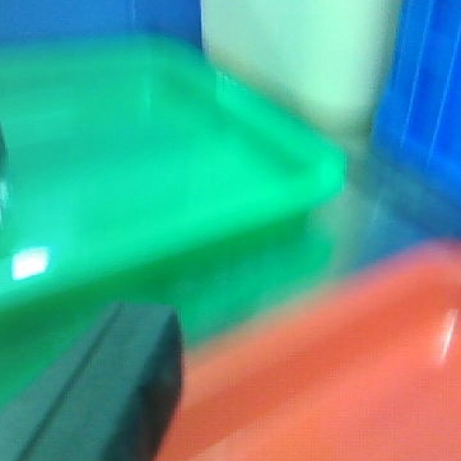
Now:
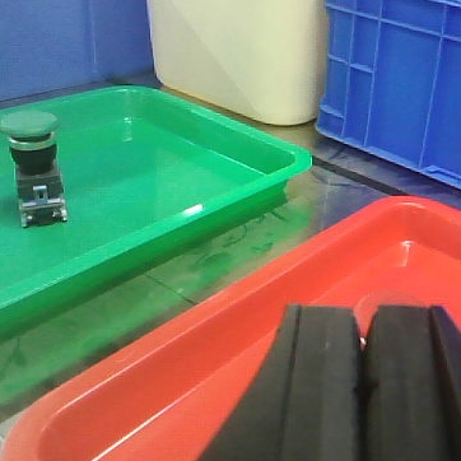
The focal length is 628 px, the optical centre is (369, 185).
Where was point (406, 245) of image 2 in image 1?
[450, 324]
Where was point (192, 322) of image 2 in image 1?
hidden
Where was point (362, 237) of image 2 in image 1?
[382, 308]
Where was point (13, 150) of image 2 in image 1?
out of view
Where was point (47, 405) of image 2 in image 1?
out of view
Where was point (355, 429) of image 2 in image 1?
on the gripper
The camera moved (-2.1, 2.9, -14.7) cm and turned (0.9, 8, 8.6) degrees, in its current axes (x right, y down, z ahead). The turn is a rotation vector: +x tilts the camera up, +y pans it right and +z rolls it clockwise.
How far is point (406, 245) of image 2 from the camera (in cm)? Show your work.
In image 1: (450, 324)
Lens distortion: small
Without the rotation = (450, 324) rotated by (-0.9, -8, -8.6) degrees = (383, 326)
Disparity in y = 326 - 245 = 81 px
Pixels from centre = 326 - 185 = 141 px
Depth = (focal length * move down - pixels from centre * move ahead) / disparity = (628 * 2.9 - 141 * (-14.7)) / 81 = (1821.2 - (-2072.7)) / 81 = 3893.9 / 81 = 48.1 cm
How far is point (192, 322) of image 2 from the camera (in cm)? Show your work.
In image 1: hidden, so can't triangulate
Depth ~ 33.5 cm
